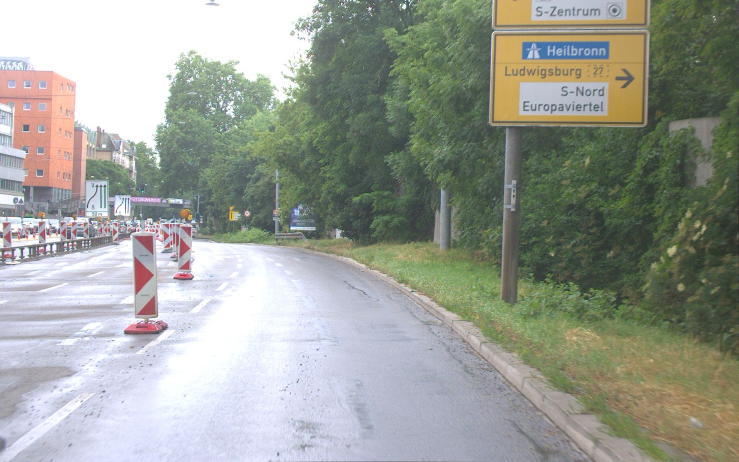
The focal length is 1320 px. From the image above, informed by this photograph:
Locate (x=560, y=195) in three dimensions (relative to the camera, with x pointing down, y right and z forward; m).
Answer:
(-0.63, 3.92, 26.72)

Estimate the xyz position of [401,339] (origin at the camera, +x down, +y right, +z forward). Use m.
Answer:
(1.35, 0.41, 15.78)

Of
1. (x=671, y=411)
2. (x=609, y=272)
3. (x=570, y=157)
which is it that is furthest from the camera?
(x=570, y=157)

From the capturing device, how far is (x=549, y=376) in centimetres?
1143

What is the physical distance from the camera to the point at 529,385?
1126 cm

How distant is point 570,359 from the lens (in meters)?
12.2

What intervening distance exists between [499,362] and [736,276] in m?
3.87

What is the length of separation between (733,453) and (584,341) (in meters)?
6.57

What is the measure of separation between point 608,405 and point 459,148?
21.5 metres

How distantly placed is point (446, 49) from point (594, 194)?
1235 cm

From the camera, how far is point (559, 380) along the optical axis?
10774 mm

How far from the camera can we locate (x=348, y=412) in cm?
1016

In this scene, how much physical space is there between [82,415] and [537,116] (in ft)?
36.3

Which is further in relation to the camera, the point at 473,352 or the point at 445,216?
the point at 445,216

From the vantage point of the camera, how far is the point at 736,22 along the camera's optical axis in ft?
82.4

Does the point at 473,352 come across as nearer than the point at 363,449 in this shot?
No

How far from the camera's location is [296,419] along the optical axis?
9.76 metres

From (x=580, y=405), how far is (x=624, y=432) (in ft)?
4.81

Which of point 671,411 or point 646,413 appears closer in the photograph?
point 646,413

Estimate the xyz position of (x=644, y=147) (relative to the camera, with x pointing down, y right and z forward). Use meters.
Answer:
(-1.56, 5.50, 26.13)

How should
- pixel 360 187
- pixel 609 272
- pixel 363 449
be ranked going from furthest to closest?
1. pixel 360 187
2. pixel 609 272
3. pixel 363 449

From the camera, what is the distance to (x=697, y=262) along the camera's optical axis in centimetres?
1657

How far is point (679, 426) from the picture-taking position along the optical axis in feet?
28.3
